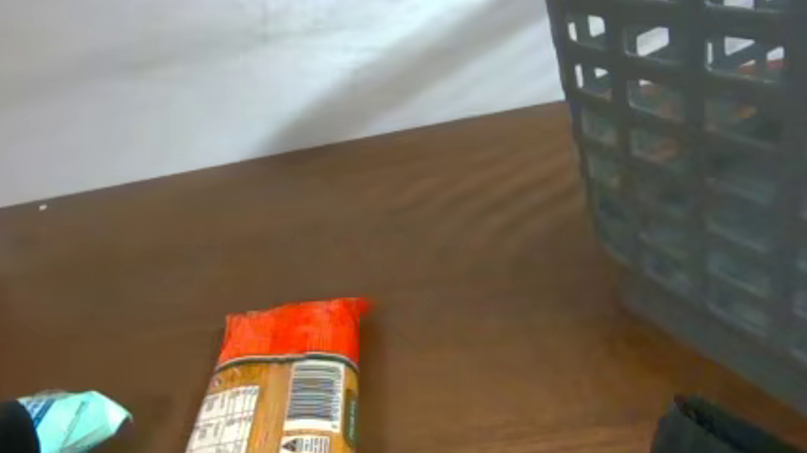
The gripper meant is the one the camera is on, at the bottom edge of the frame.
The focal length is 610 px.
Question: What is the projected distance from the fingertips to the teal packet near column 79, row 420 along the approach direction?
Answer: 16.6 cm

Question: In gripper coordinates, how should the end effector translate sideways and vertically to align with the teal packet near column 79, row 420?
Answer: 14.7 cm left; 16.3 cm down

